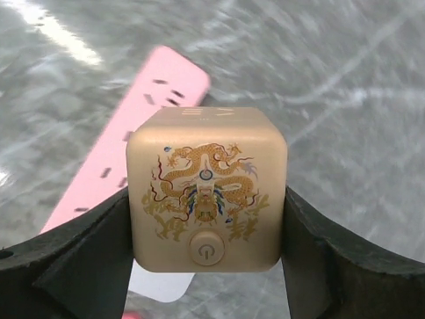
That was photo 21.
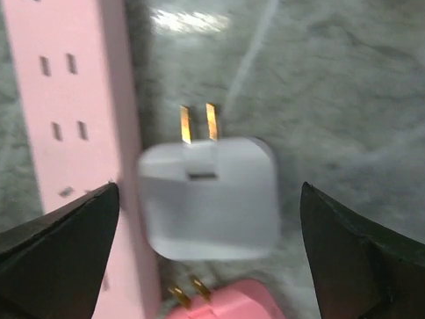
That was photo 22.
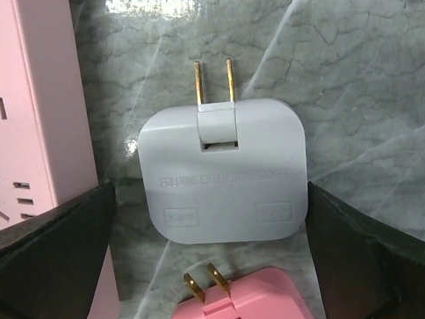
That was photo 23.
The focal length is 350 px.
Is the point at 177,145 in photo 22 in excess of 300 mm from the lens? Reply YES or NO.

NO

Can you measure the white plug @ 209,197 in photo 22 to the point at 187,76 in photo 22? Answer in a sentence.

In the real scene, the white plug @ 209,197 in photo 22 and the point at 187,76 in photo 22 are separated by 57 mm, point to point.

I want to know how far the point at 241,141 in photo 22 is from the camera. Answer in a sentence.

The point at 241,141 in photo 22 has a depth from the camera of 151 mm.

